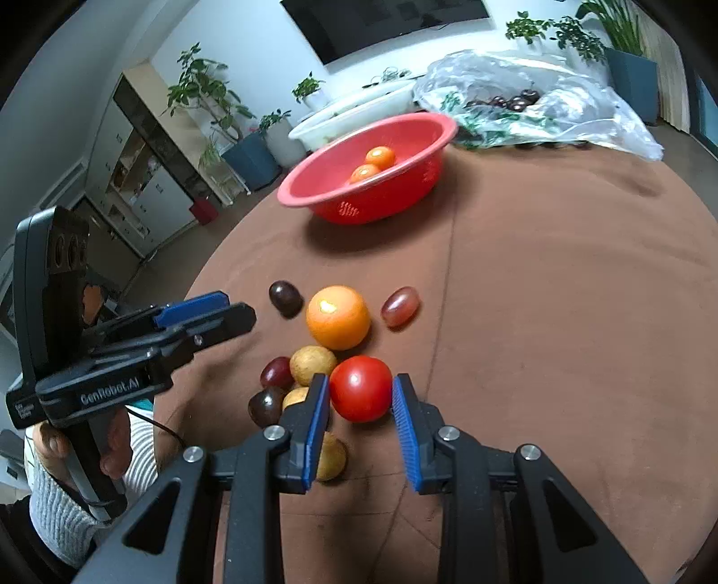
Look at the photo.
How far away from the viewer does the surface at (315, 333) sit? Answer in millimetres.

157 millimetres.

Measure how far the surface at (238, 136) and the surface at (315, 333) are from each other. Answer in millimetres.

2711 millimetres.

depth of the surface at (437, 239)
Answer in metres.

0.201 metres.

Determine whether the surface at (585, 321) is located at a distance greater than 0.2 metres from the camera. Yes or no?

No.

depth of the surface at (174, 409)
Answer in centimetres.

22.7 centimetres.

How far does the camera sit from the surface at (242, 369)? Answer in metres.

0.211 metres.

